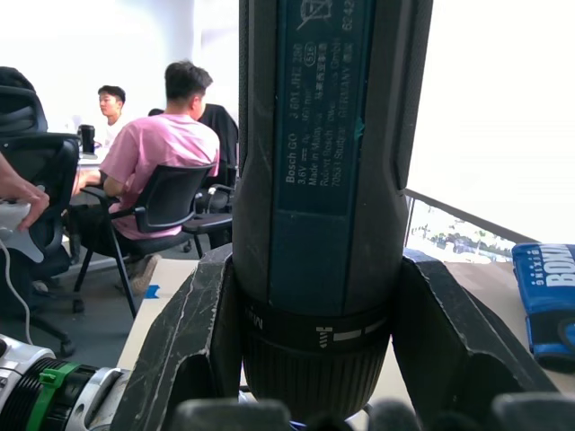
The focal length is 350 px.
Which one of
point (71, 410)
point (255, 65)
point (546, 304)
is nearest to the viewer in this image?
point (255, 65)

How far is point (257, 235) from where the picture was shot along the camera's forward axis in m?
0.070

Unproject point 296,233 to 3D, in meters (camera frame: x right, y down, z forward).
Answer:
(0.001, 0.004, 0.067)

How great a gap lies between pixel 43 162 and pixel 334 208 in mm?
1321

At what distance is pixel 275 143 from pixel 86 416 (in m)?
0.247

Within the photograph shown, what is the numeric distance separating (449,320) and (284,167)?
0.130 feet

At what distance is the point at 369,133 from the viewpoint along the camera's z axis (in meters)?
0.061

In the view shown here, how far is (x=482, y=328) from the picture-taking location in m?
0.061

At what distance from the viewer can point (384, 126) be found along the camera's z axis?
6.1 cm

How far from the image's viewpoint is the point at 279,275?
7.0cm

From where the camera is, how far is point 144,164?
145.9 cm

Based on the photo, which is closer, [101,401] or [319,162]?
[319,162]

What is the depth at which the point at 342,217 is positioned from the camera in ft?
0.213

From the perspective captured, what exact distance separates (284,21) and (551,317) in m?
0.582

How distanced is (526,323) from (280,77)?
59.0cm

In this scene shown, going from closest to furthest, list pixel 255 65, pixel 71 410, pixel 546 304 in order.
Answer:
1. pixel 255 65
2. pixel 71 410
3. pixel 546 304

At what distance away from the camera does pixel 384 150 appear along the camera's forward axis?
6.3 cm

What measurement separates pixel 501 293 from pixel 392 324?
0.664m

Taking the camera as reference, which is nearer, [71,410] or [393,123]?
[393,123]

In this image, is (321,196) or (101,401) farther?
(101,401)

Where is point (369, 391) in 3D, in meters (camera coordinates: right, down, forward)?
(0.020, 0.045, 0.088)

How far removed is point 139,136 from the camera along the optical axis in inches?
56.13

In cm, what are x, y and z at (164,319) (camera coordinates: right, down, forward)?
(-2.3, 2.0, 6.5)
